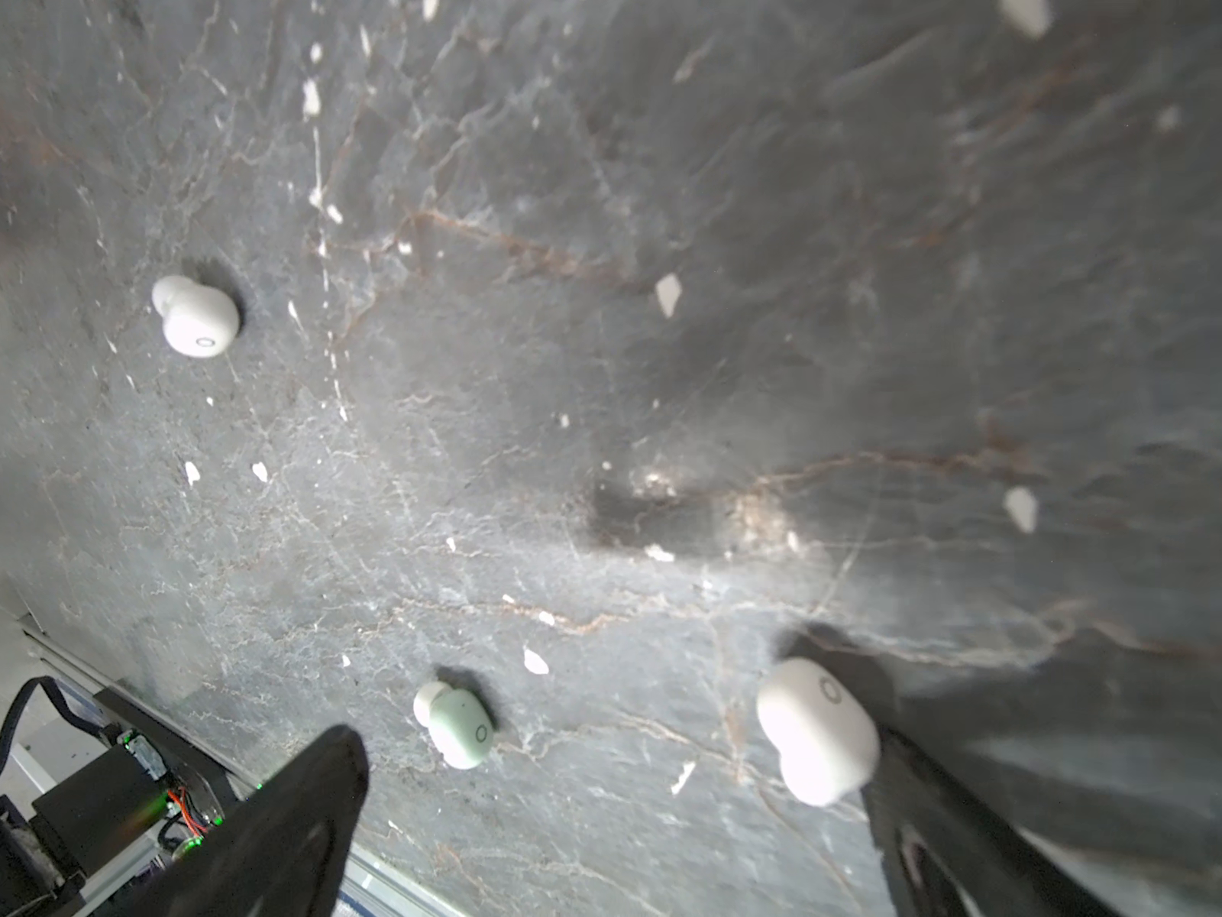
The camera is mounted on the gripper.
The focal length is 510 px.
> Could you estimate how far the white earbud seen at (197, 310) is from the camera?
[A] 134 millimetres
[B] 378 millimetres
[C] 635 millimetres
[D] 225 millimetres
A
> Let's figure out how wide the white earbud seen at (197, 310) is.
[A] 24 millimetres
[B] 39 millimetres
A
